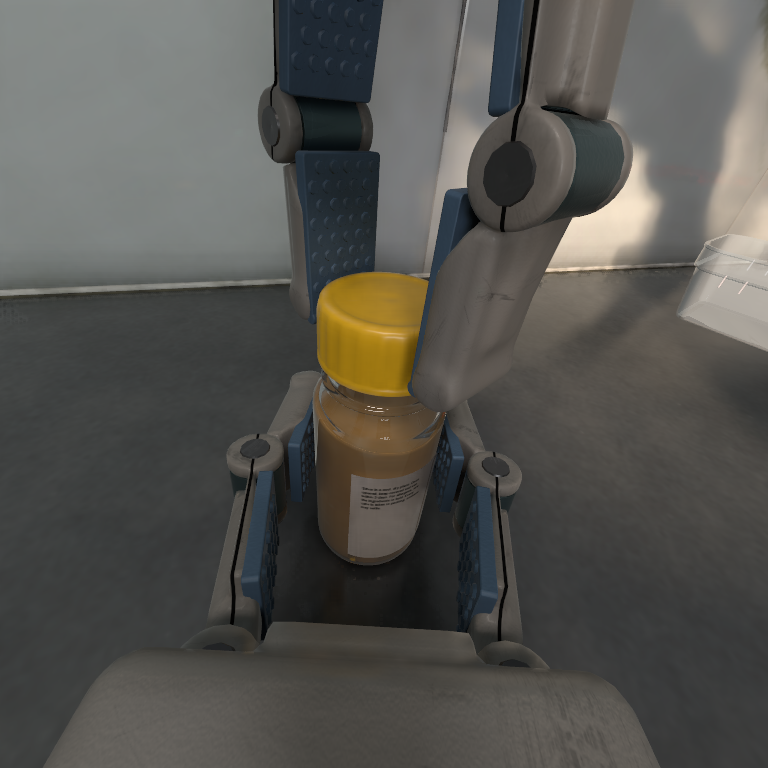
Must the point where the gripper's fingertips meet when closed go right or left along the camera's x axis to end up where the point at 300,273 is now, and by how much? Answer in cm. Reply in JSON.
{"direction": "left", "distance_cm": 2.0}

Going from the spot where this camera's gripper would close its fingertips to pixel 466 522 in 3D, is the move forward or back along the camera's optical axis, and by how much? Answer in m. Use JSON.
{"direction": "back", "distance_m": 0.034}

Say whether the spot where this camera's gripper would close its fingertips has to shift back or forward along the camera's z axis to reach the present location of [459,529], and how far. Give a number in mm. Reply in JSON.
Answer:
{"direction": "back", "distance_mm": 26}

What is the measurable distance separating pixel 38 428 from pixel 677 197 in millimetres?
632

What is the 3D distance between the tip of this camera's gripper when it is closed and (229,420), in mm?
105

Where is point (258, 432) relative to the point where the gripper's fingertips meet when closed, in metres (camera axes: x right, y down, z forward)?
(-0.065, 0.011, 0.059)

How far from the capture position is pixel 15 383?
0.209 m

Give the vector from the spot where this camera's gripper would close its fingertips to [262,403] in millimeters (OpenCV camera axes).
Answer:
(-69, -3, 77)

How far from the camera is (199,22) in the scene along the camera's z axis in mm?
229

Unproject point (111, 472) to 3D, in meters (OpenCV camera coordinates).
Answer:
(-0.126, 0.041, 0.167)

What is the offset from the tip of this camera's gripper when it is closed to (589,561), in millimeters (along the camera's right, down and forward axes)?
(90, 60, 17)

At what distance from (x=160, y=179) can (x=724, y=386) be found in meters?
0.450

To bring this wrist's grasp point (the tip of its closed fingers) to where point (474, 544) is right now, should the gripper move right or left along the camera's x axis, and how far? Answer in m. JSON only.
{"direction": "right", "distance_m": 0.024}

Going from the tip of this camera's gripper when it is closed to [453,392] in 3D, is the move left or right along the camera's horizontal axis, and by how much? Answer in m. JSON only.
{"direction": "right", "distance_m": 0.017}

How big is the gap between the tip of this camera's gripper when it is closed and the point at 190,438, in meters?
0.111

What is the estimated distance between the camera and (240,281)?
1.093 ft

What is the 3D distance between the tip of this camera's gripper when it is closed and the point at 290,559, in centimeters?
6.5

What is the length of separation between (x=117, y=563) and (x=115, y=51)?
0.298m

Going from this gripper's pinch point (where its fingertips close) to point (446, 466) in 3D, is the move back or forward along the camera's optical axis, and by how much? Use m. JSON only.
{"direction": "back", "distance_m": 0.024}

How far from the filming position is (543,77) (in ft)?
0.150
